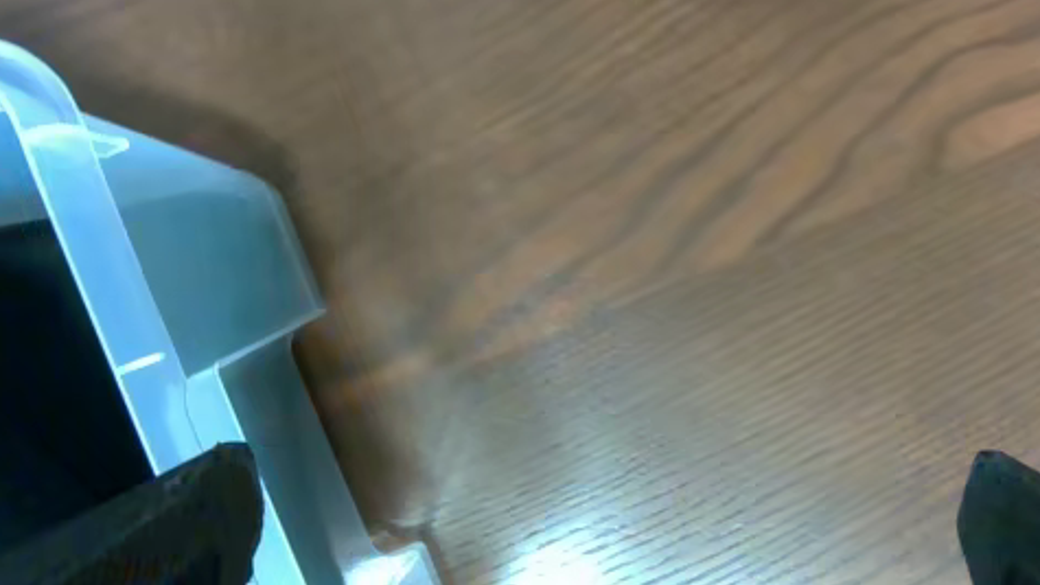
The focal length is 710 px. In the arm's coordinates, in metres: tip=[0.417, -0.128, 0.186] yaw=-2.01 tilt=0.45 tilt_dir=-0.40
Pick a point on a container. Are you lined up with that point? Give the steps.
Container: at (169, 224)
Spot straight below the gripper: (619, 341)
Gap right in the picture ≈ -0.119 m
Gap up in the picture ≈ 0.041 m
Picture right, in the arm's axes = (cos(yaw), sin(yaw)) = (cos(-2.01), sin(-2.01)) = (-0.425, -0.905)
Picture up, in the arm's axes = (-sin(yaw), cos(yaw)) = (0.905, -0.425)
Move = gap right * picture right + gap up * picture up = -0.119 * (-0.425, -0.905) + 0.041 * (0.905, -0.425) = (0.088, 0.090) m
New position = tip + move = (0.417, -0.128) + (0.088, 0.090) = (0.505, -0.038) m
Length of the move = sqrt(0.088^2 + 0.090^2) = 0.126 m
Lined up (within 0.02 m)? 0.126 >= 0.02, so no
